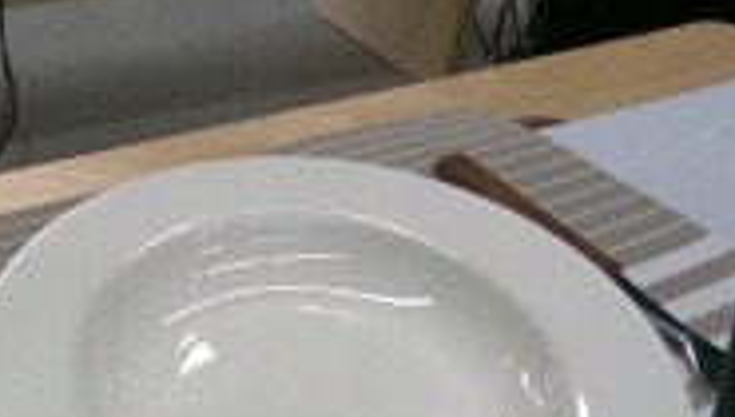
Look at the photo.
Question: Estimate the distance from the camera to the surface at (403,5). In centimeters, please.
Answer: Looking through the camera, the surface at (403,5) is about 224.2 centimeters away.

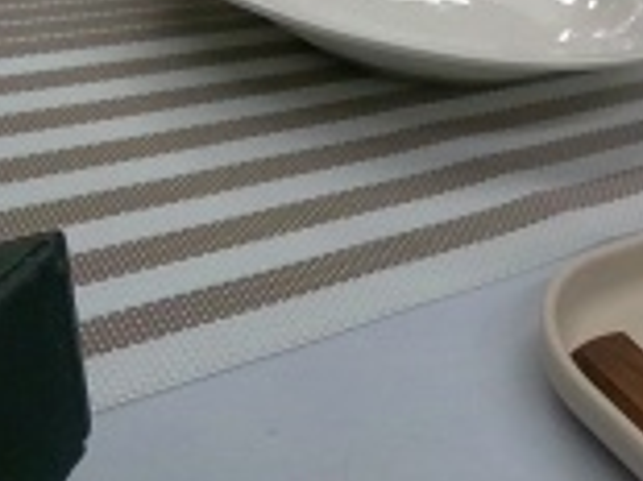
Question: Estimate the distance from the camera to the surface at (462,379). In centimeters, please.
Answer: Looking through the camera, the surface at (462,379) is about 19.3 centimeters away.

